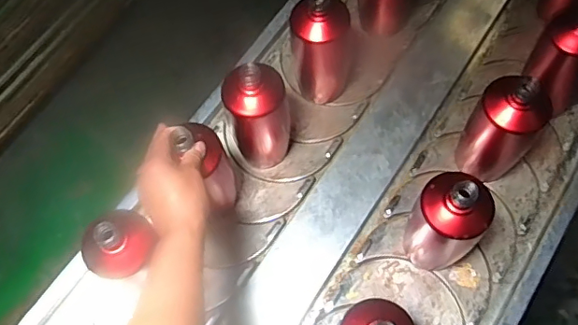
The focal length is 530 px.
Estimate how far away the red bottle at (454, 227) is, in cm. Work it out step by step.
Endpoints: (473, 176), (423, 269)
True size ≈ 12.9 cm
Apparent size = √((473 − 423)² + (269 − 176)²) = 106 px
Distance = focal length × true size ÷ apparent size = 530 × 12.9 ÷ 106 = 64.5 cm
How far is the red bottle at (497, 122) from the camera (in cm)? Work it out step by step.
Endpoints: (532, 78), (476, 177)
True size ≈ 15.0 cm
Apparent size = √((532 − 476)² + (177 − 78)²) = 114 px
Distance = focal length × true size ÷ apparent size = 530 × 15.0 ÷ 114 = 69.7 cm
